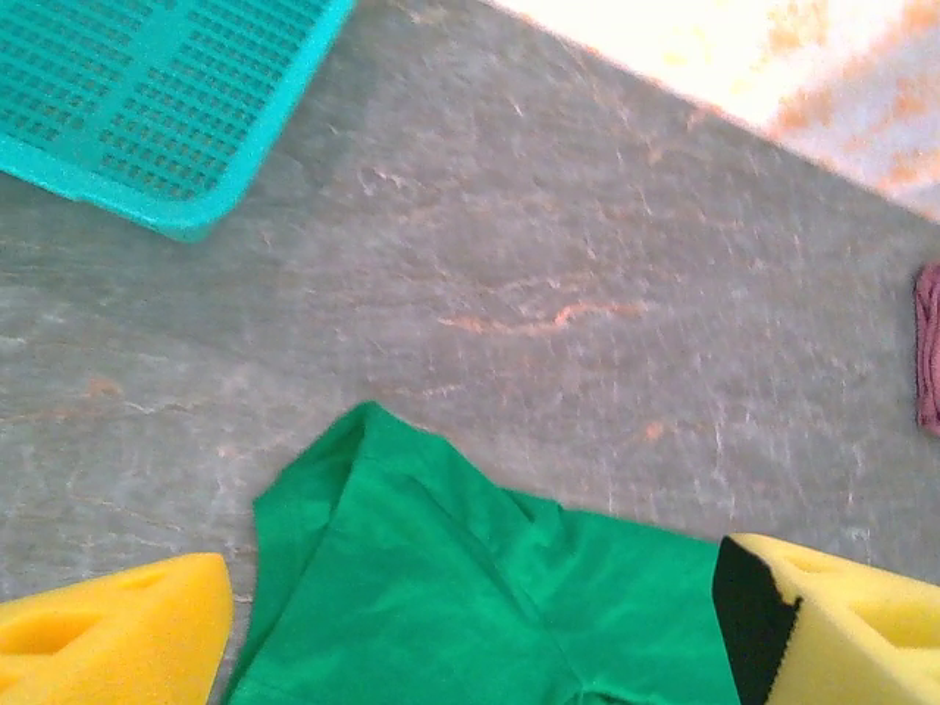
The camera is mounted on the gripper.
For the green cloth at (419, 583) to get to the basket at (144, 109), it must be dragged across the image to the left.
The vertical direction in the image that takes the gripper away from the green cloth at (419, 583) is up.
Considering only the image's vertical axis, the way the basket at (144, 109) lies from the green cloth at (419, 583) is up.
